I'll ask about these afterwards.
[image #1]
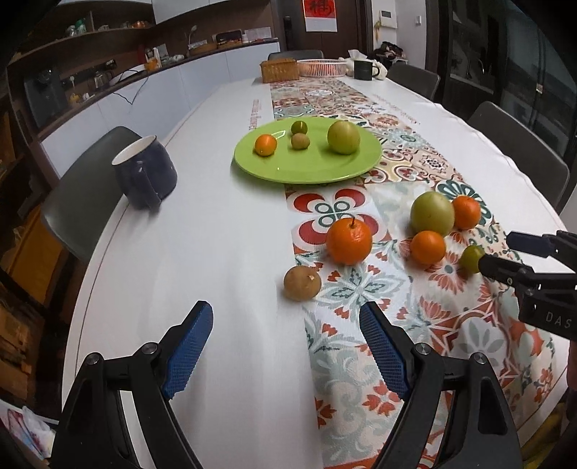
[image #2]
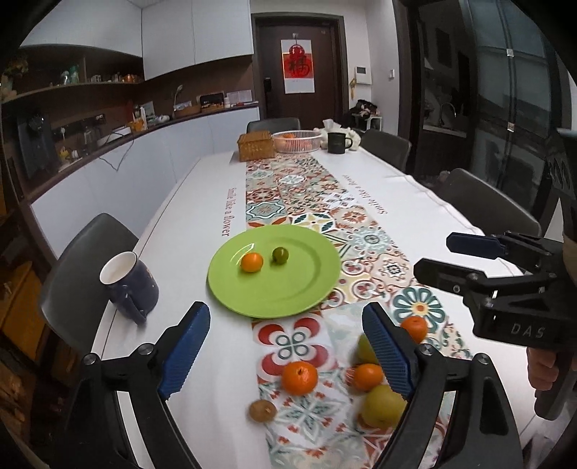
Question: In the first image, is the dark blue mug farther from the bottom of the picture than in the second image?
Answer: Yes.

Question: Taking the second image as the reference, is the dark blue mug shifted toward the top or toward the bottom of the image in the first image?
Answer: Toward the top.

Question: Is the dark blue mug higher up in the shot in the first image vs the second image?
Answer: Yes.

